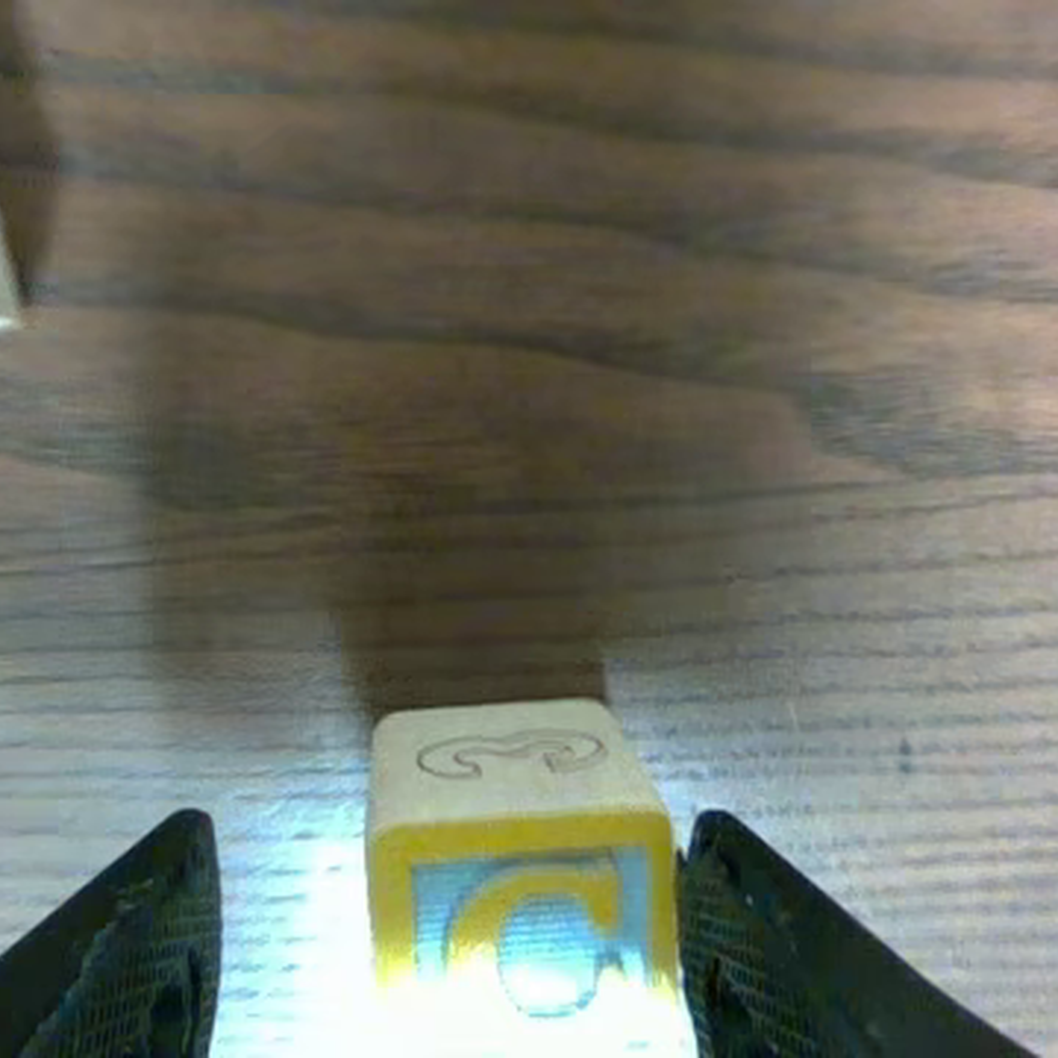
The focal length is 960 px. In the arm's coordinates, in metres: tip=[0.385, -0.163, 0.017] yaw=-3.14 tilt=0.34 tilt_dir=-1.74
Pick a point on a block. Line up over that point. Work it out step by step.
Block: pixel (524, 841)
Where the gripper would land: (432, 868)
Offset right in the image ≈ 0.009 m
Offset up in the image ≈ 0.006 m
Image right, in the arm's axes = (cos(yaw), sin(yaw)) = (cos(-3.14), sin(-3.14)) = (-1.000, -0.002)
Image up, in the arm's axes = (-sin(yaw), cos(yaw)) = (0.002, -1.000)
Move = offset right * image right + offset up * image up = 0.009 * (-1.000, -0.002) + 0.006 * (0.002, -1.000) = (-0.009, -0.006) m
Target = tip + move = (0.385, -0.163) + (-0.009, -0.006) = (0.376, -0.169) m
Distance to move = sqrt((-0.009)^2 + (-0.006)^2) = 0.011 m
Lined up before the move (within 0.02 m)? 0.011 < 0.02, so yes
